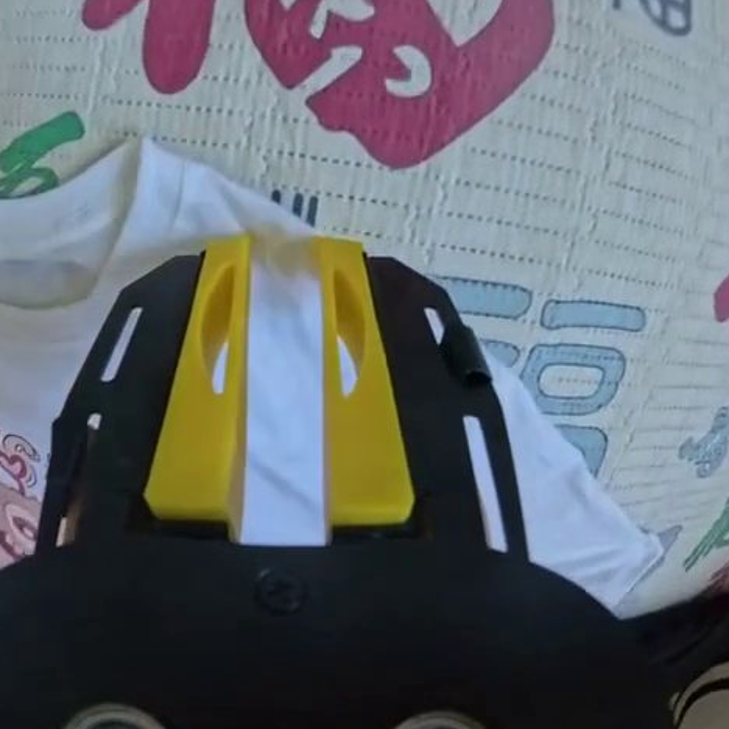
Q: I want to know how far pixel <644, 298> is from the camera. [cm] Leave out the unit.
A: 17.5
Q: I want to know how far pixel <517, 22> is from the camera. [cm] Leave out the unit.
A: 12.3
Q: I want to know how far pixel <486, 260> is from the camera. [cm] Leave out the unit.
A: 16.1
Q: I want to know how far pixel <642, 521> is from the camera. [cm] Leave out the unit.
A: 24.0
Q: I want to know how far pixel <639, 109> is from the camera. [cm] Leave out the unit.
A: 14.0
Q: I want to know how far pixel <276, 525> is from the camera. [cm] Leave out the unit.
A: 21.4
